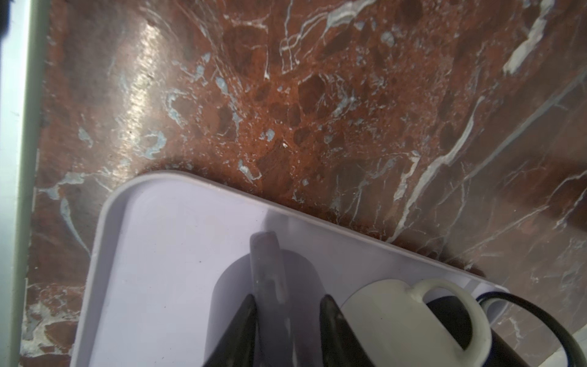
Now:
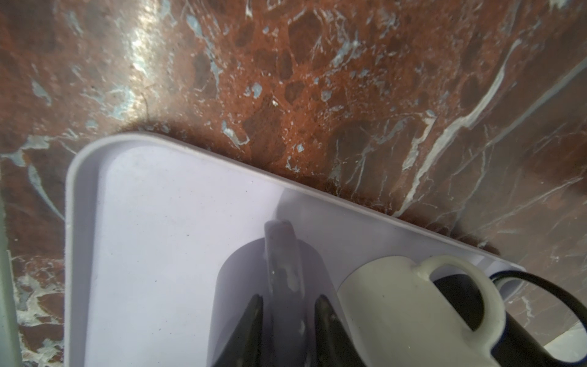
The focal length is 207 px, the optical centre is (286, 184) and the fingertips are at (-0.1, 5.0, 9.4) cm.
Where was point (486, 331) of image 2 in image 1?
[475, 349]
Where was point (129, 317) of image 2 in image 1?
[133, 345]
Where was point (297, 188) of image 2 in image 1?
[301, 217]
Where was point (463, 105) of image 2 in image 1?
[442, 147]
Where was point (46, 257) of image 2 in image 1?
[61, 284]
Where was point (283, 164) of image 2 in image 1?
[290, 196]
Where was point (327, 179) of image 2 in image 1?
[328, 208]
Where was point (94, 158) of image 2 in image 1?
[126, 193]
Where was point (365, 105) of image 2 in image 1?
[360, 146]
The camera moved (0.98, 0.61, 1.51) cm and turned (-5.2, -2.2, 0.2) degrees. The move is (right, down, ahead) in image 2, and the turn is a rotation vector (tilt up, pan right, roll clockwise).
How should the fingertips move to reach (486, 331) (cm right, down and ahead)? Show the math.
Match in image 1: (475, 349)
Lens distortion: small
With the camera's turn undone = (475, 349) rotated by (5.2, 2.2, -0.2) degrees = (477, 325)
Shift in x = 477 - 486 = -9 px, too small to triangulate
Depth by eye: about 11.9 cm
Right of the camera: about 11.6 cm
Down from the camera: about 7.9 cm
From the fingertips = (right, down, depth) - fingertips = (11.6, 7.9, 11.9) - (-0.1, 5.0, 9.4) = (11.7, 2.9, 2.5) cm
Between the fingers? no
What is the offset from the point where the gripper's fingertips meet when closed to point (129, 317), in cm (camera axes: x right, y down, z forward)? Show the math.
Match in image 1: (133, 345)
Lens distortion: small
With the camera's turn undone = (133, 345) rotated by (5.2, 2.2, -0.2) degrees = (154, 314)
Shift in x = 154 - 129 = 25 px
Pixels from centre = 154 - 286 = -132 px
Depth = (focal length * move right - pixels from centre * move ahead) / shift = (207 * 0.98 - (-132) * 1.51) / 25 = (202.86 - (-199.32)) / 25 = 402.18 / 25 = 16.1 cm
Right of the camera: about -12.2 cm
Down from the camera: about 9.7 cm
From the fingertips = (right, down, depth) - fingertips = (-12.2, 9.7, 16.1) - (-0.1, 5.0, 9.4) = (-12.1, 4.7, 6.7) cm
Between the fingers? no
